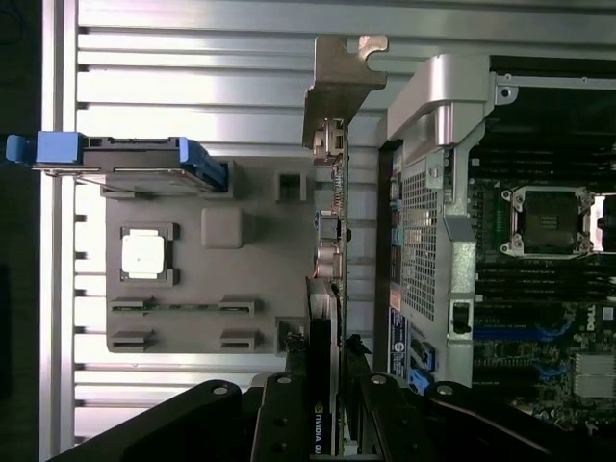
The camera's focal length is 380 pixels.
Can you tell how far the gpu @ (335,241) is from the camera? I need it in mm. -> 154
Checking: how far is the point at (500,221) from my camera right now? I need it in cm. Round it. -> 39
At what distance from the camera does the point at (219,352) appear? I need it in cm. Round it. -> 39
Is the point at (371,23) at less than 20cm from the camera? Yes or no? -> No.
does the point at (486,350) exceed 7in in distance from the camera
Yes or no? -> Yes.
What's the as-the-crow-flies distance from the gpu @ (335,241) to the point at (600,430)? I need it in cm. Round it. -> 43
